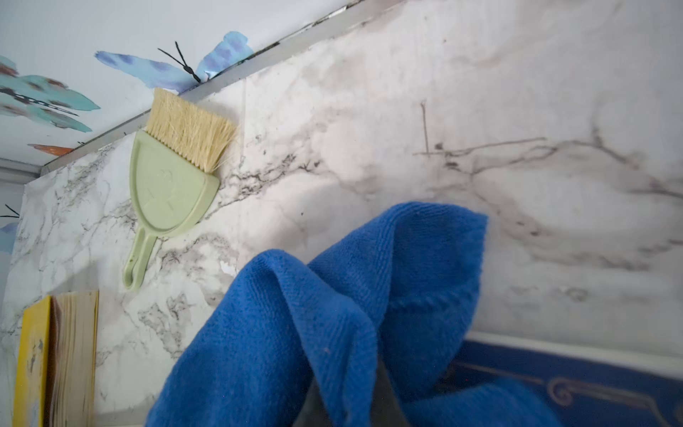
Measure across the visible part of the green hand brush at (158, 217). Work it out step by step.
Real span ~ 15.2 cm
Edge pixels: (136, 288), (194, 105)
Span in pixels = sqrt((194 - 136)**2 + (288 - 105)**2) = 192 px
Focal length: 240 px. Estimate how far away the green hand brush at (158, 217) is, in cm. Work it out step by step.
Distance = focal length * real span / span in pixels = 240 * 15.2 / 192 = 19.0 cm
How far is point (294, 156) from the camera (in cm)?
14.8
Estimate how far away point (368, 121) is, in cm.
12.8
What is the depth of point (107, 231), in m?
0.247
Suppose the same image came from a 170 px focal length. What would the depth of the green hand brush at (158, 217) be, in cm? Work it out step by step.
Distance = focal length * real span / span in pixels = 170 * 15.2 / 192 = 13.5 cm
